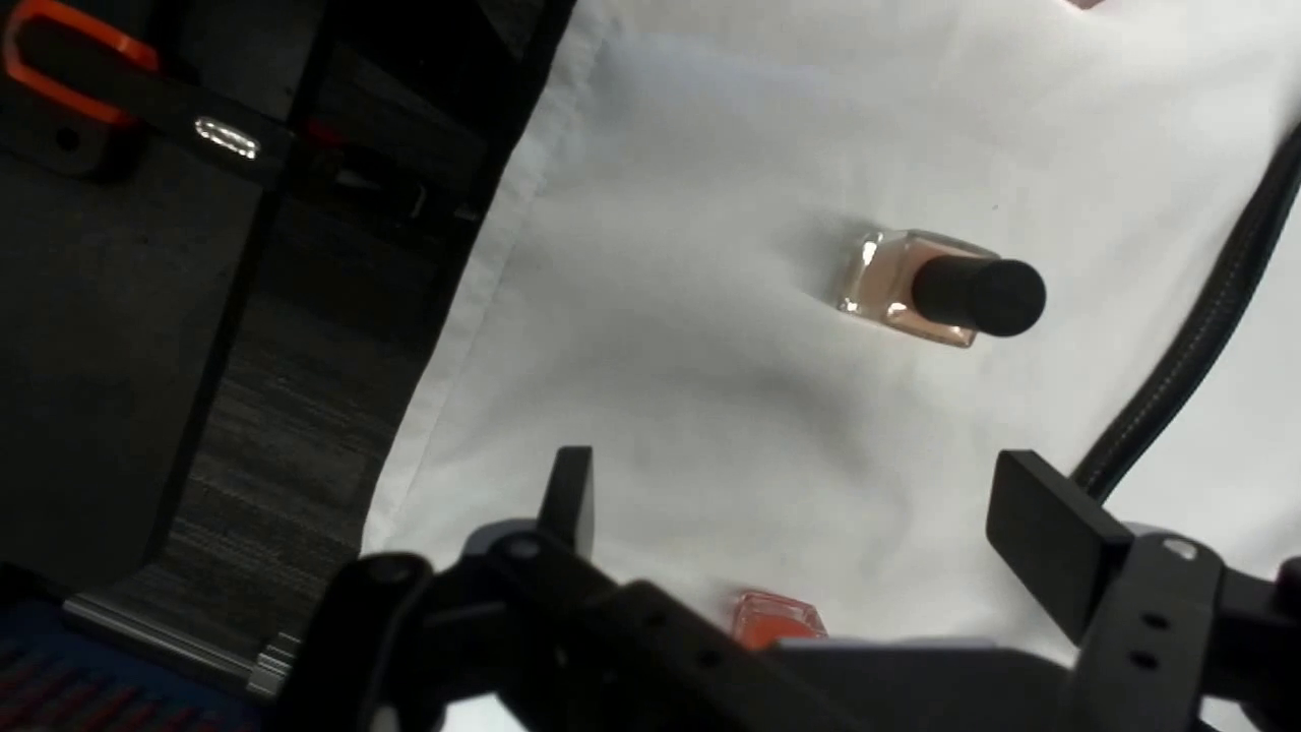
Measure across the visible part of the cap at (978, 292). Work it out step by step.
Real span ≈ 1.6 cm
Edges: (975, 330), (981, 258)
Span in pixels = sqrt((981 - 975)^2 + (330 - 258)^2) = 72 px
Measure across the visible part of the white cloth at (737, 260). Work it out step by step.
Real span ≈ 22.1 cm
Edges: (486, 217), (1170, 336)
Span in pixels = sqrt((1170 - 486)^2 + (336 - 217)^2) = 694 px
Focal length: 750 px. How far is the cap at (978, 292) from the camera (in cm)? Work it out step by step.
Depth = focal length * real span / span in pixels = 750 * 1.6 / 72 = 16.7 cm
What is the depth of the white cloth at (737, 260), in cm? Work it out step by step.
Depth = focal length * real span / span in pixels = 750 * 22.1 / 694 = 23.9 cm
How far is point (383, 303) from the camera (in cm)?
111.2
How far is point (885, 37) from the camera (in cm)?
22.5
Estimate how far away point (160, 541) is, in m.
0.291
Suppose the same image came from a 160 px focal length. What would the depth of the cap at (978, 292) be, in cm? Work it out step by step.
Depth = focal length * real span / span in pixels = 160 * 1.6 / 72 = 3.6 cm
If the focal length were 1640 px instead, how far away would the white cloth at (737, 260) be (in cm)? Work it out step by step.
Depth = focal length * real span / span in pixels = 1640 * 22.1 / 694 = 52.2 cm
